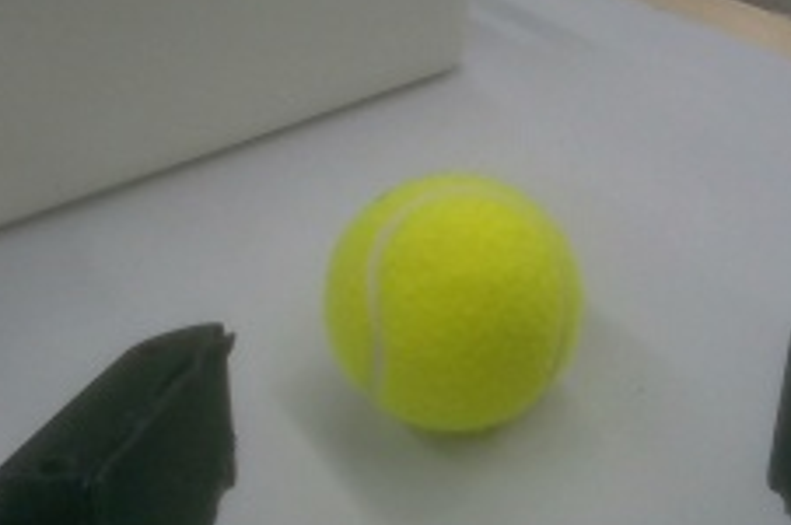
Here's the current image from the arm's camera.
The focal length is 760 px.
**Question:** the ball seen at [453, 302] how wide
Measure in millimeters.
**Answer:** 64 mm.

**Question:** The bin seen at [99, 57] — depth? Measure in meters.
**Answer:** 0.265 m.

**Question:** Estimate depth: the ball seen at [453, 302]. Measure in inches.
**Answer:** 6.8 in.

